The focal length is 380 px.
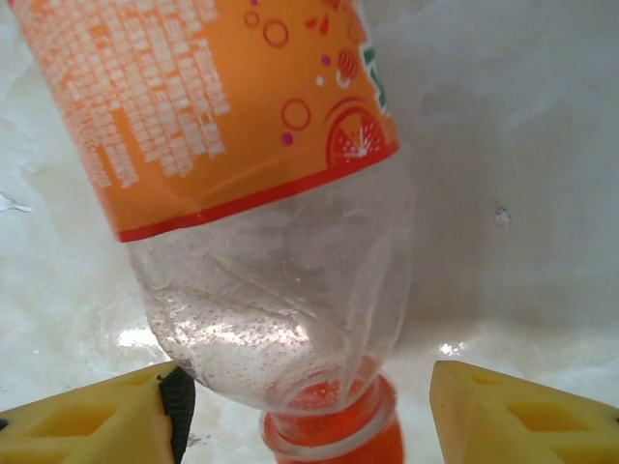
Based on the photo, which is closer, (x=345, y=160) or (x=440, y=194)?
(x=345, y=160)

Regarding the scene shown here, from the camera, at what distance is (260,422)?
128 mm

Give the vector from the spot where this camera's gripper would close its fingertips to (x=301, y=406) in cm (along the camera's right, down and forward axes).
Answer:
(-0.2, 0.1, -1.2)

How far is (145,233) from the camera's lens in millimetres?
68

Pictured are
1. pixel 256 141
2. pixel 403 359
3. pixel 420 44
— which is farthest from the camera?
pixel 403 359

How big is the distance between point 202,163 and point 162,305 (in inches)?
1.22

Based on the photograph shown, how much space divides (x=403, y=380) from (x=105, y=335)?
10.0 cm

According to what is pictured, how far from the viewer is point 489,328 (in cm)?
11.2

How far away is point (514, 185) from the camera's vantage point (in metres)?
0.102

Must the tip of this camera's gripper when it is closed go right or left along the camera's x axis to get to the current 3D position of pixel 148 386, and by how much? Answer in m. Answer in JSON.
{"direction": "left", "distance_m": 0.033}

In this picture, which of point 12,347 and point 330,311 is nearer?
point 330,311

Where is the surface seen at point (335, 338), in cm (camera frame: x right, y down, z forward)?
(0.5, 2.1, 7.7)

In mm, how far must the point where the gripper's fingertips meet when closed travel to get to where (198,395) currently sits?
56

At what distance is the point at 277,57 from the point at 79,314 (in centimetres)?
11.2

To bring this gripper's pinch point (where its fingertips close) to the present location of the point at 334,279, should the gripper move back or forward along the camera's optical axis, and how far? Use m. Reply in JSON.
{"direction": "back", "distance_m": 0.017}

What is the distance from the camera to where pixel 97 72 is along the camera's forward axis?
0.198 feet

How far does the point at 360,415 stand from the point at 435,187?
62mm

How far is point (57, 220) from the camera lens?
120mm

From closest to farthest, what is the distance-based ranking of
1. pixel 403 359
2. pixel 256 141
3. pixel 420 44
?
pixel 256 141 < pixel 420 44 < pixel 403 359

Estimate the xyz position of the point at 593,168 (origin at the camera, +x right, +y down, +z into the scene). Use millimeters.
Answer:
(75, -18, 99)

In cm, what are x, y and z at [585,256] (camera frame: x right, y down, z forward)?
(7.7, 0.6, 10.4)

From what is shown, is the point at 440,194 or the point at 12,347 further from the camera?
the point at 12,347

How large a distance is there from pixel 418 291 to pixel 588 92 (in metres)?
0.067

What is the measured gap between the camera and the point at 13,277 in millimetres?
127

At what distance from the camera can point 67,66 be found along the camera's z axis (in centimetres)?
6.1

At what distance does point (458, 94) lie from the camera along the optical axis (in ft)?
0.324
